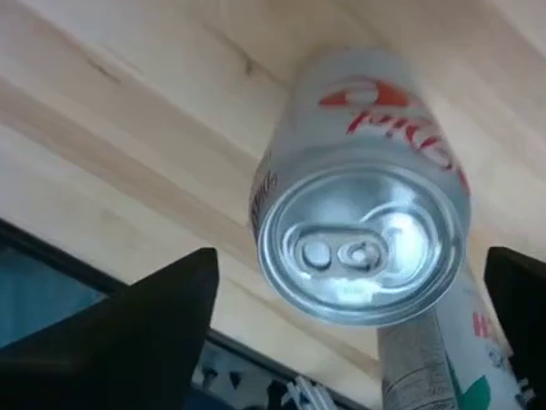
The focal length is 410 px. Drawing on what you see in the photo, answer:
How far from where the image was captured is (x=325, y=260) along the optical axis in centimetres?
10.8

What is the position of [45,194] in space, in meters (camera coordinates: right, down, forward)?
(-0.139, -0.007, 0.272)

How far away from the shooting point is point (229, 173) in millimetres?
243

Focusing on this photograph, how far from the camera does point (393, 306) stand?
0.112 m

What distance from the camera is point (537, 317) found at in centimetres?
8.1

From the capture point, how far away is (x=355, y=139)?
0.335 feet

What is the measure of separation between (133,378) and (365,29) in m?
0.174

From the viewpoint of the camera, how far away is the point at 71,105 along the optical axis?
0.771ft

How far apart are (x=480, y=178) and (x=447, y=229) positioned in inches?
5.45

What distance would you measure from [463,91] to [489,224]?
8.5 centimetres

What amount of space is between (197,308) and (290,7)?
0.150 metres

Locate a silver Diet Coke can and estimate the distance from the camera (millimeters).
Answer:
(360, 208), 101 millimeters

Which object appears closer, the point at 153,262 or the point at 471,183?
the point at 471,183

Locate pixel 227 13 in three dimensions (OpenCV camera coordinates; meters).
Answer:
(-0.021, -0.090, 0.195)

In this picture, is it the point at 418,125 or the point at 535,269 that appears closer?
the point at 535,269

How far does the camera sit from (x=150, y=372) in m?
0.076

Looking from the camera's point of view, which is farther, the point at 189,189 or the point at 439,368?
the point at 189,189

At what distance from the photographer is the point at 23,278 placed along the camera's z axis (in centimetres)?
30.6
